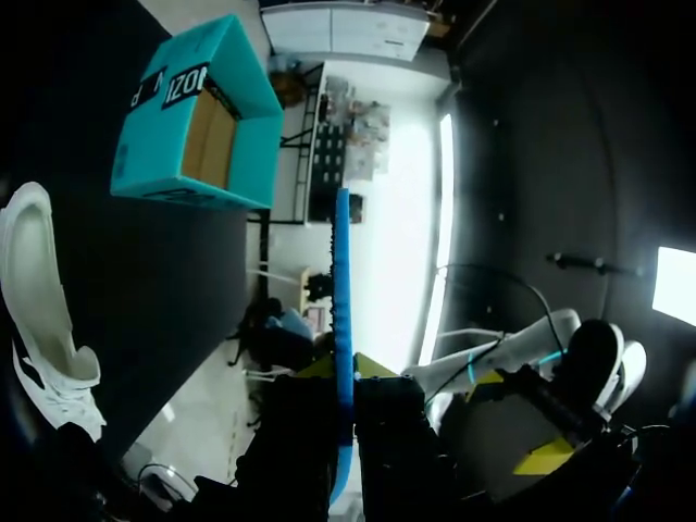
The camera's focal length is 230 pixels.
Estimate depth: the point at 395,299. About 3288 millimetres.
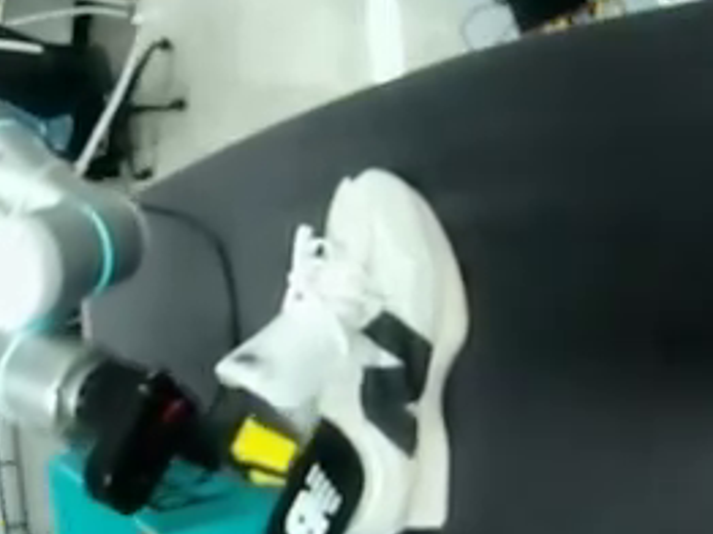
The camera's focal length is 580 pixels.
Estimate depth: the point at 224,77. About 2085 millimetres.
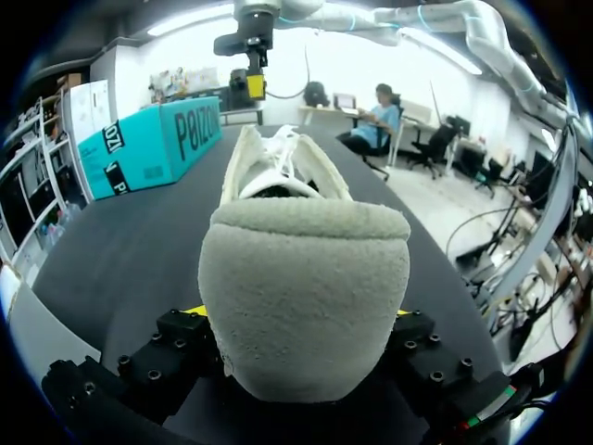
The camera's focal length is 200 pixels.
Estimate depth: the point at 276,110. About 2624 millimetres.
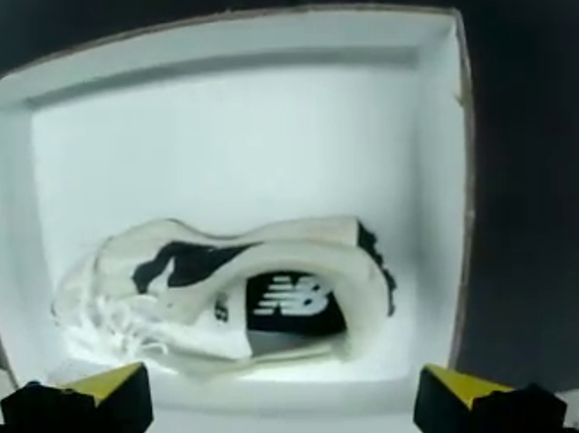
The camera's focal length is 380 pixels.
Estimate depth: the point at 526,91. About 264 millimetres.
